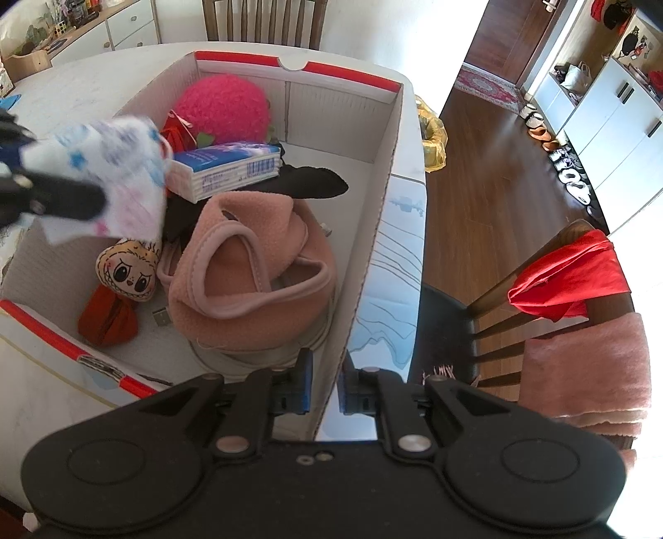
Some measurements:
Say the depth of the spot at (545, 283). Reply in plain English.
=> Maybe 14.9 in.
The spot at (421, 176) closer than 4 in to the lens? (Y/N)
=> N
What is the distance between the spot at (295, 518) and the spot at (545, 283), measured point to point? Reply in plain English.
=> That's roughly 19.0 in.
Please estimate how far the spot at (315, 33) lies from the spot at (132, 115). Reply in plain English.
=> That's roughly 38.4 in.
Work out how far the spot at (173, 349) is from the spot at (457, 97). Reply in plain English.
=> Straight line: 90.9 in.
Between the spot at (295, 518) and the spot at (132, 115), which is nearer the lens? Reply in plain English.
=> Should be the spot at (295, 518).
